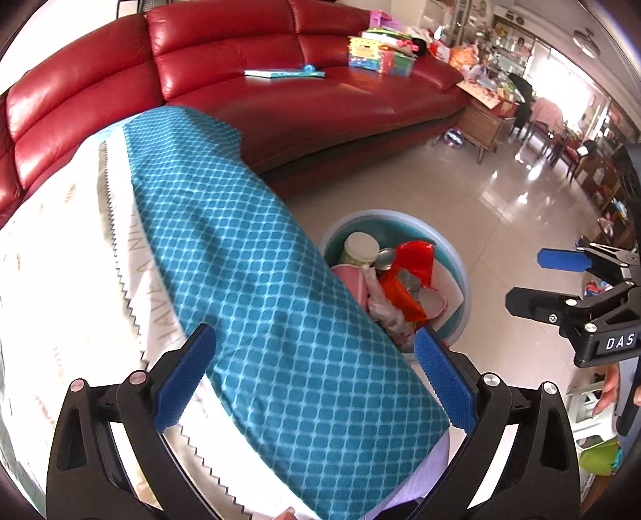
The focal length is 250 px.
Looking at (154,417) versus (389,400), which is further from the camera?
(389,400)

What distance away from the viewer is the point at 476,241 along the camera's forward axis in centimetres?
96.3

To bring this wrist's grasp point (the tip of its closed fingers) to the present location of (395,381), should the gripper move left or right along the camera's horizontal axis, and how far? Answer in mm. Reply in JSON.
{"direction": "right", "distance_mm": 66}

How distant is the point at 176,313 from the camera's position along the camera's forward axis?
0.185 metres

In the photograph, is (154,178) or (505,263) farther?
(505,263)

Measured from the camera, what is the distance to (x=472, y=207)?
3.620ft

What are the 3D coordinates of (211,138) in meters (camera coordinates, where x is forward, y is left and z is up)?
(0.312, 0.151, 0.181)

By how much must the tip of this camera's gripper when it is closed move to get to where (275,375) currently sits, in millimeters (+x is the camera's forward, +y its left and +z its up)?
(31, 27, -49)

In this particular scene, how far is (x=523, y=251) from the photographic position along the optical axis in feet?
3.195

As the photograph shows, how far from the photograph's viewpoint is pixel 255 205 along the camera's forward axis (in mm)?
257

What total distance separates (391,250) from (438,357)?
1.085 feet

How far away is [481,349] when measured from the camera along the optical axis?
2.219ft

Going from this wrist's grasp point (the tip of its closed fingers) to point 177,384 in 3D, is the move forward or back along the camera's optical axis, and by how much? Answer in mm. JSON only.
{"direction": "back", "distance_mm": 62}

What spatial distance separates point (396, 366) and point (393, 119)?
0.920 metres

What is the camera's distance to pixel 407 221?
1.209ft

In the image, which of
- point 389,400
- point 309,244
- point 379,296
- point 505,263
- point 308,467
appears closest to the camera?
point 308,467

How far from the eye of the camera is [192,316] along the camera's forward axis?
185 mm

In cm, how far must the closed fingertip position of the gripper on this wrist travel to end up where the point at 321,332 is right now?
5.8

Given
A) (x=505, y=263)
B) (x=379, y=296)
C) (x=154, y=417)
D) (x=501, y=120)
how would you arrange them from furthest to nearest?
(x=501, y=120) → (x=505, y=263) → (x=379, y=296) → (x=154, y=417)

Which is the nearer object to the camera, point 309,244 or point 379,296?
point 309,244

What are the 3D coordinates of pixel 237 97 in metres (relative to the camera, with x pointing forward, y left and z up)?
(0.632, 0.239, 0.515)

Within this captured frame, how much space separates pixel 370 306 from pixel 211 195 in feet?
0.830

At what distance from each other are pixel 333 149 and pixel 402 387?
0.727 meters

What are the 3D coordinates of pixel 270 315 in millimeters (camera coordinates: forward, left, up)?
(186, 33, -43)

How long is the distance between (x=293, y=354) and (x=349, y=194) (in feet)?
3.038

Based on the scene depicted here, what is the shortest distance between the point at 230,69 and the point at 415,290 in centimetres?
106.3

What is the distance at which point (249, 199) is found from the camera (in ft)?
0.845
